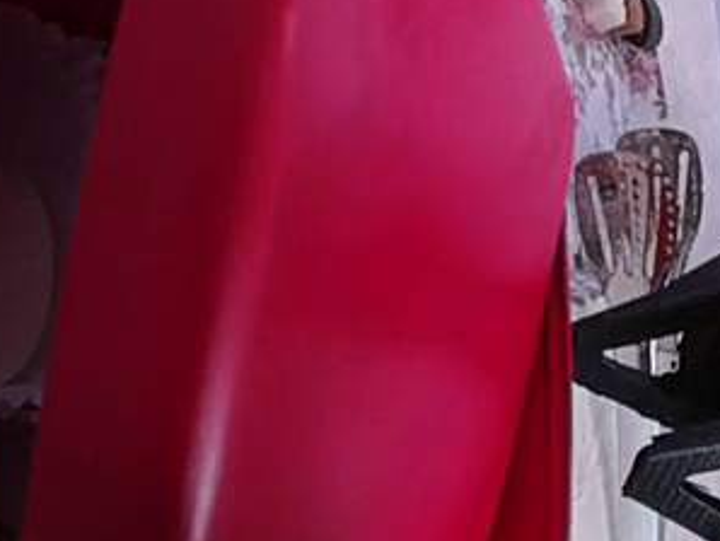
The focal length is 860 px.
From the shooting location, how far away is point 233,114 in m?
0.061

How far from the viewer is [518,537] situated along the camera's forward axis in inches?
9.04

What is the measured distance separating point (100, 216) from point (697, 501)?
0.193 m

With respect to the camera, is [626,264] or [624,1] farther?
[624,1]

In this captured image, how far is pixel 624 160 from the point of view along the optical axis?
1.185 feet

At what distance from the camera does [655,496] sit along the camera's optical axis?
0.686 feet

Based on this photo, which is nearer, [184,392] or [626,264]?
[184,392]

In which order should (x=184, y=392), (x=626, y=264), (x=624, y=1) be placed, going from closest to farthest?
(x=184, y=392)
(x=626, y=264)
(x=624, y=1)

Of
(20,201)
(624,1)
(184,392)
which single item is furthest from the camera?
(624,1)

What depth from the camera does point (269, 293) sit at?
66 mm

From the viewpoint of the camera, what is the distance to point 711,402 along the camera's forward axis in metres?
0.268

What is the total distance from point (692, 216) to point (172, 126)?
354 mm

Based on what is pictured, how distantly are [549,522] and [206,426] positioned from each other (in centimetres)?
18.7

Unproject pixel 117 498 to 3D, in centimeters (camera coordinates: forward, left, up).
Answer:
(5.8, 1.7, -1.6)

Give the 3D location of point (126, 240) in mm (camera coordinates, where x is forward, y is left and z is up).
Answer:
(60, 17, 2)

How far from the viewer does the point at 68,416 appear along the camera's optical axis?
0.059 meters

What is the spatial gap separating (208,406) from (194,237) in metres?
0.012

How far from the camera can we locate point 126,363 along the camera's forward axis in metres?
0.059

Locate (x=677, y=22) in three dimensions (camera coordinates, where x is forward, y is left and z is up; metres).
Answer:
(0.606, -0.245, 0.188)

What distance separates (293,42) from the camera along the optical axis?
0.064 meters

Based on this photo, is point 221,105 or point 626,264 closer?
point 221,105

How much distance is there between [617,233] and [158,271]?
1.092ft

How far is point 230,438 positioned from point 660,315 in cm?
21.5
